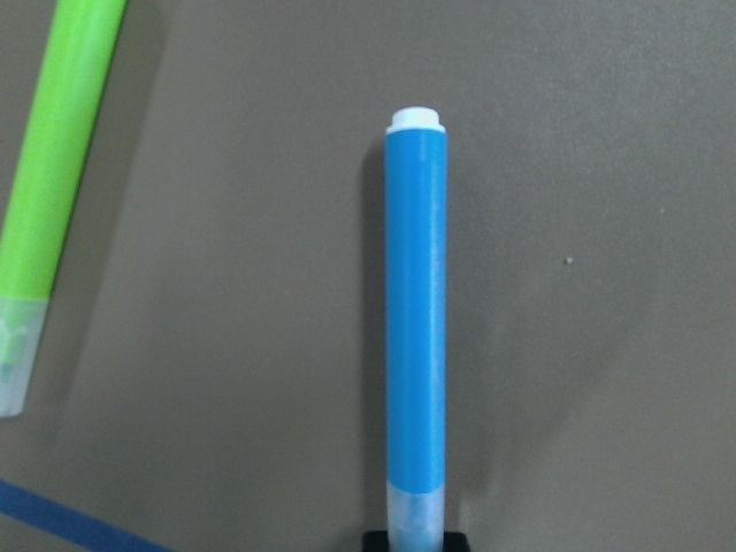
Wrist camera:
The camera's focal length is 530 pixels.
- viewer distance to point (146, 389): 158 mm
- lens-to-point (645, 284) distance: 152 mm
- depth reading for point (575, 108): 149 mm
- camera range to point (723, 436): 154 mm
